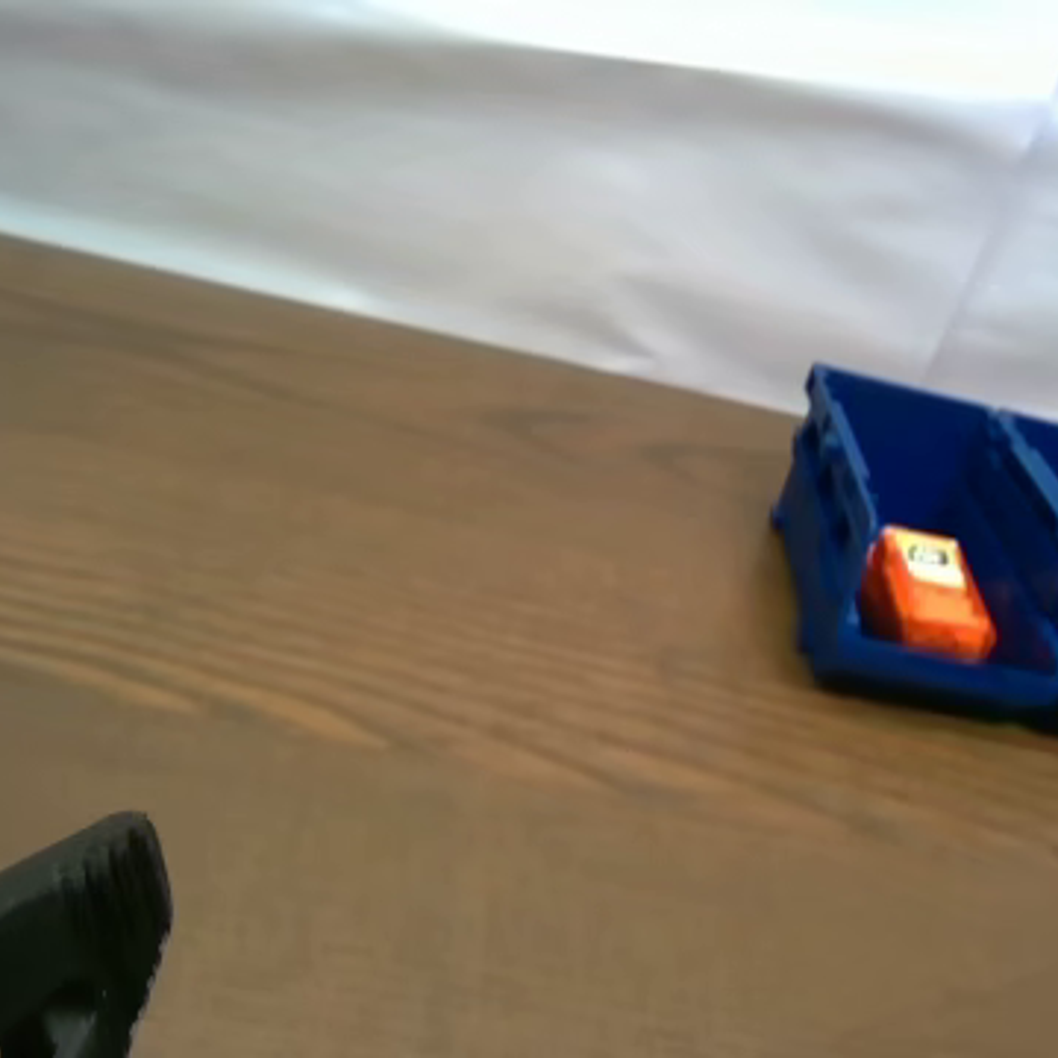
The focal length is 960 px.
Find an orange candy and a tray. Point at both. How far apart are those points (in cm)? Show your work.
Orange candy: pixel (930, 589), depth ≈ 39.1 cm
Tray: pixel (818, 506), depth ≈ 42.5 cm
Offset in the image plane ≈ 5.2 cm
Depth offset = 42.5 − 39.1 = 3.4 cm
Total distance = √(offset in the image plane² + depth offset²) = √(5.2² + 3.4²) = 6.2 cm
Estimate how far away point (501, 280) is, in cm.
58.1
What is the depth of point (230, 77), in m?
0.533
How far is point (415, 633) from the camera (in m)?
0.371
